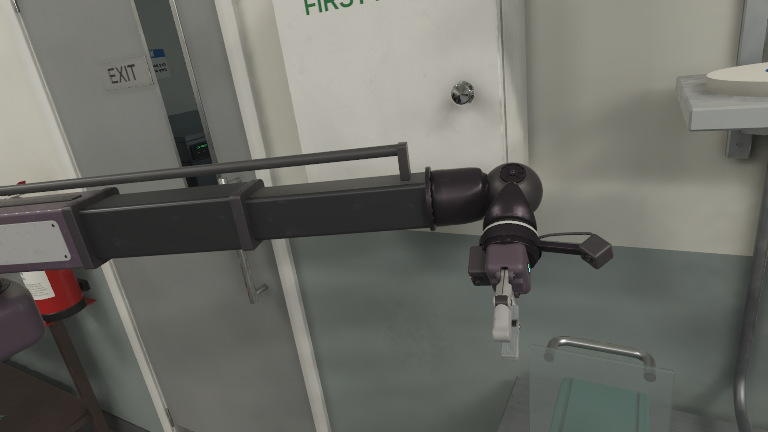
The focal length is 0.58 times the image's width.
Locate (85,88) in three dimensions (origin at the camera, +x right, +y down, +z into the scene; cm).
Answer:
(-85.1, -36.4, 129.4)

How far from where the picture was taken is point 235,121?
106.1cm

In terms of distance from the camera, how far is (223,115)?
1072mm

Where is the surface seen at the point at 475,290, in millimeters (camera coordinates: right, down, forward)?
(184, 150, 912)

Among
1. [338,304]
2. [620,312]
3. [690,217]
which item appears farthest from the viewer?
[338,304]

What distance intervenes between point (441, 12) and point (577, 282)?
20.17 inches

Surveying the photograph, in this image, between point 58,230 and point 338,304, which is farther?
point 338,304

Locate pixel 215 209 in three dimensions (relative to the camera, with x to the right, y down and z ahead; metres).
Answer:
(-0.219, -0.008, 0.589)

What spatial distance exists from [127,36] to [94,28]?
0.426 feet

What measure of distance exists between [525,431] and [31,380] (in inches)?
98.30

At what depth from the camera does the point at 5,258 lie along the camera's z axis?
65.2cm

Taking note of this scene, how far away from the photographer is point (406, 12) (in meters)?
0.623

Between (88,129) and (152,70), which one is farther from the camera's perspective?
(88,129)

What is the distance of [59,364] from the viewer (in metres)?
2.200

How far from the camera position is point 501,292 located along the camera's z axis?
455mm

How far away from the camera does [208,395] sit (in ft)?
5.261

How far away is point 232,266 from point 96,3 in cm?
75.1

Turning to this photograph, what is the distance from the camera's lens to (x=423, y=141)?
0.682m

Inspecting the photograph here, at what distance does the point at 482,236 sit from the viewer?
51.5 cm

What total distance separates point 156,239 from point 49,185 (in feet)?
0.607

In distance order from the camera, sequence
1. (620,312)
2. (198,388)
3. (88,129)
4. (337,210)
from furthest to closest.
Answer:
(198,388) > (88,129) > (620,312) > (337,210)

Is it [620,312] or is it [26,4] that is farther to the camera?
[26,4]

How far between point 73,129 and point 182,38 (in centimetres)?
62.8
